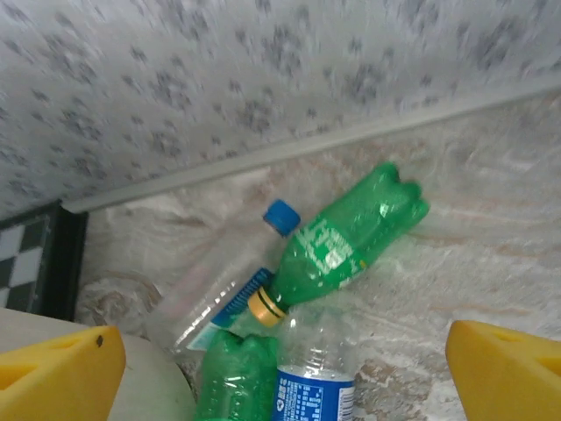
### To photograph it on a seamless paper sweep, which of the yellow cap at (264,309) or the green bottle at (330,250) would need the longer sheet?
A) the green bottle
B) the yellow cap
A)

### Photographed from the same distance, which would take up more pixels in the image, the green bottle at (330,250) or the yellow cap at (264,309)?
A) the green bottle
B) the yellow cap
A)

